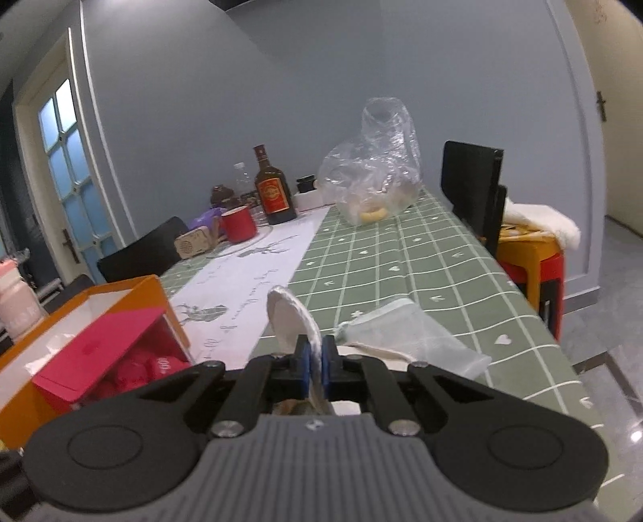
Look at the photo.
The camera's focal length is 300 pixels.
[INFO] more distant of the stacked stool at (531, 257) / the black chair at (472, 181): stacked stool
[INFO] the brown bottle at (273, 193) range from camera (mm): 869
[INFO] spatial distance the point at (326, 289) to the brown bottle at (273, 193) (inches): 21
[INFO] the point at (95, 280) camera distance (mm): 1573
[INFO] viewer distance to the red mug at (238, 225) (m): 0.81
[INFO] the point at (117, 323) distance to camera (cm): 22
